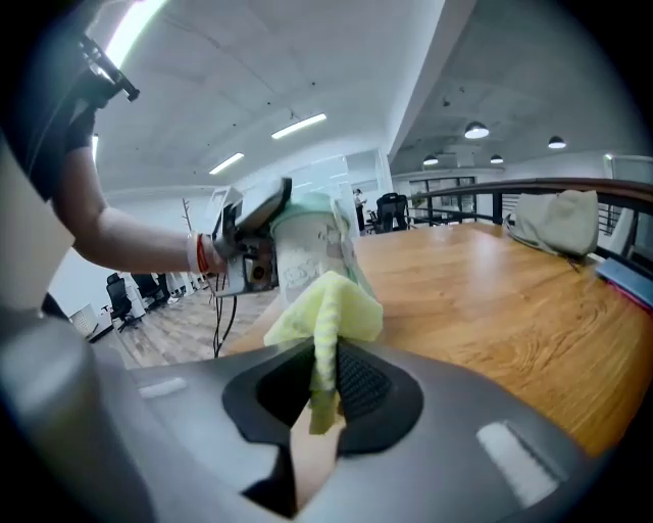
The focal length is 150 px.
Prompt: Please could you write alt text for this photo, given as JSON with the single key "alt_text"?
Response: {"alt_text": "Wrist-camera view of a gripper holding a yellow cloth against a cup beside a wooden table in a bright office."}

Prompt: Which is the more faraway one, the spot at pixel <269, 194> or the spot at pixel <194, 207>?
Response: The spot at pixel <194, 207>.

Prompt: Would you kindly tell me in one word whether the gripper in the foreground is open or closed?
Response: Closed

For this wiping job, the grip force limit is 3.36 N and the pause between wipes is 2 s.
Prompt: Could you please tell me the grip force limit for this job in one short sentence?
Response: The grip force limit is 3.36 N.

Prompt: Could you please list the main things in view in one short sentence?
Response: There is a cup with a mint lid, a yellow cloth, a wooden table, a pale bag, office chairs, a person's arm and a gripper.

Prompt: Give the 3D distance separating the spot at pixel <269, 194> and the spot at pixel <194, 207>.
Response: About 5.48 meters.

